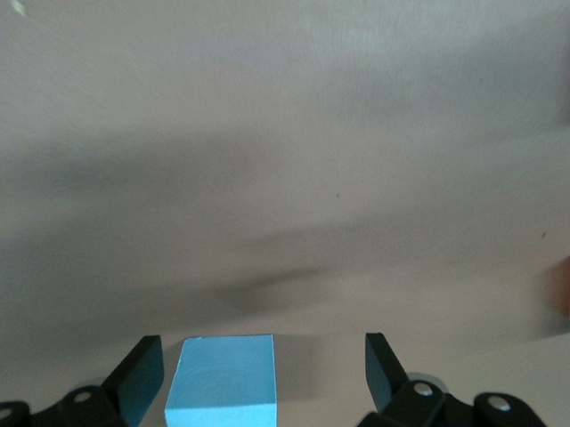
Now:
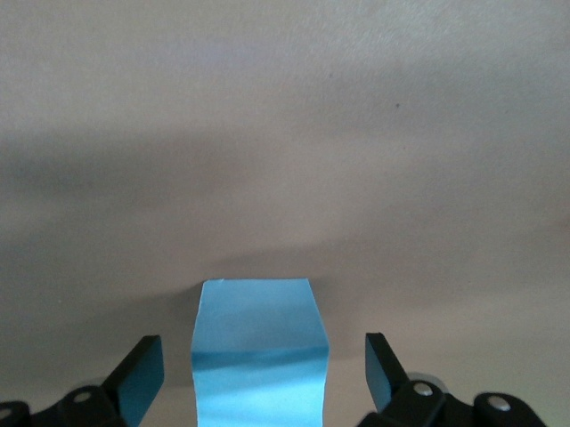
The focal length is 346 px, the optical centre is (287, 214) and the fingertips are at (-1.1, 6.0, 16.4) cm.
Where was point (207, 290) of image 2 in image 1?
[186, 348]
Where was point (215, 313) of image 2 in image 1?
[190, 372]
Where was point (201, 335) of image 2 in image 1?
[176, 394]
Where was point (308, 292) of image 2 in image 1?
[268, 349]
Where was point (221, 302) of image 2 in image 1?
[196, 361]
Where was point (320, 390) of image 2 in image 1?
out of view
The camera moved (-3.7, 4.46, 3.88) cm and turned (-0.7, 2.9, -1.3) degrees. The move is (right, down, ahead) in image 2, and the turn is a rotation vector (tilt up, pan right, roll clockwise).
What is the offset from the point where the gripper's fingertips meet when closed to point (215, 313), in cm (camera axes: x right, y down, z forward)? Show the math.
Same point in image 1: (190, 372)
Lens distortion: small
Corrected for the turn = (190, 372) rotated by (0.7, -2.9, 1.3) degrees = (168, 367)
Disparity in y = 367 - 313 = 54 px
Pixels from centre = 367 - 214 = 153 px
Depth = (focal length * move down - pixels from centre * move ahead) / disparity = (346 * 4.46 - 153 * 3.88) / 54 = (1543.16 - 593.64) / 54 = 949.52 / 54 = 17.6 cm
Right of the camera = (x - centre x) * depth / focal length = (215 - 287) * 17.6 / 346 = -3.7 cm
Down from the camera = (y - centre y) * depth / focal length = (313 - 214) * 17.6 / 346 = 5.0 cm
From the fingertips = (right, down, depth) - fingertips = (-3.7, 5.0, 17.6) - (-1.1, 6.0, 16.4) = (-2.6, -1.0, 1.2) cm
Between the fingers? maybe
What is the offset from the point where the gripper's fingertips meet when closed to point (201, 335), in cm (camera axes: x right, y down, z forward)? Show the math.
Same point in image 1: (176, 394)
Lens distortion: small
Corrected for the turn = (176, 394) rotated by (0.7, -2.9, 1.3) degrees = (153, 389)
Disparity in y = 389 - 335 = 54 px
Pixels from centre = 389 - 214 = 175 px
Depth = (focal length * move down - pixels from centre * move ahead) / disparity = (346 * 4.46 - 175 * 3.88) / 54 = (1543.16 - 679) / 54 = 864.16 / 54 = 16.0 cm
Right of the camera = (x - centre x) * depth / focal length = (201 - 287) * 16.0 / 346 = -4.0 cm
Down from the camera = (y - centre y) * depth / focal length = (335 - 214) * 16.0 / 346 = 5.6 cm
From the fingertips = (right, down, depth) - fingertips = (-4.0, 5.6, 16.0) - (-1.1, 6.0, 16.4) = (-2.9, -0.4, -0.4) cm
Between the fingers? maybe
